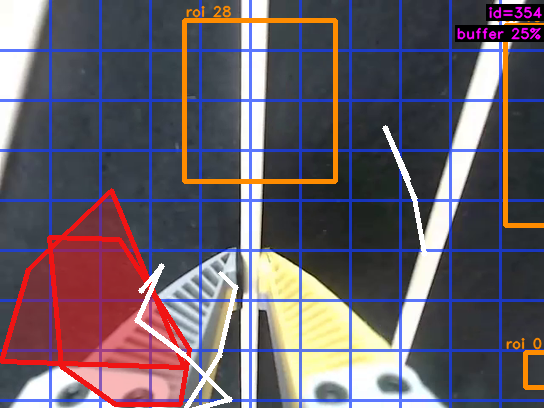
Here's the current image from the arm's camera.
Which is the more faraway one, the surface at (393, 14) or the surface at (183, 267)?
the surface at (183, 267)
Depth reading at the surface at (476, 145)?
9.9 cm
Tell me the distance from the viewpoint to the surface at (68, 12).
8.5 cm
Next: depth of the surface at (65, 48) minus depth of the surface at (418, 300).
-3.3 cm
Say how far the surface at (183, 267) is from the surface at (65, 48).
6.5 cm
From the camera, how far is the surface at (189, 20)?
8.5 cm
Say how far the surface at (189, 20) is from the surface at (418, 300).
10.3 cm
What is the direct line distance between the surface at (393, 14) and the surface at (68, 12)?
7.1 cm
